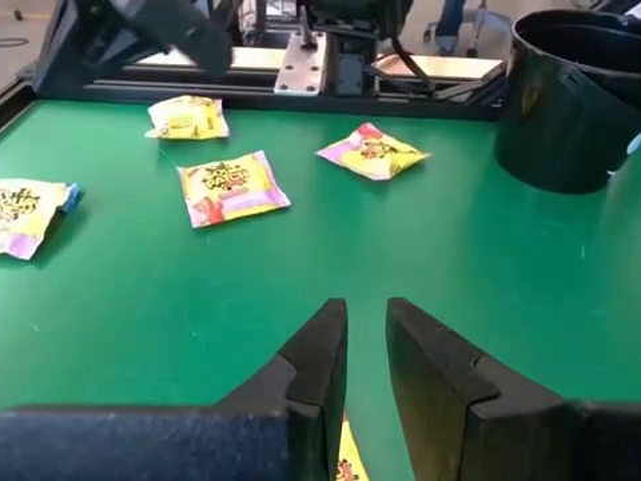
TCP lateral offset to the black bucket located at (632, 54) (mm; use signs: + is right) = +259
sideways offset of the yellow packet located at (187, 118) from fingertips (mm; count right as positive) = -156
TCP lateral offset to the Sour Patch packet located at (231, 191) (mm; positive means right) = -96
the Sour Patch packet located at (231, 191) approach depth from the jaw tips (mm) = 265
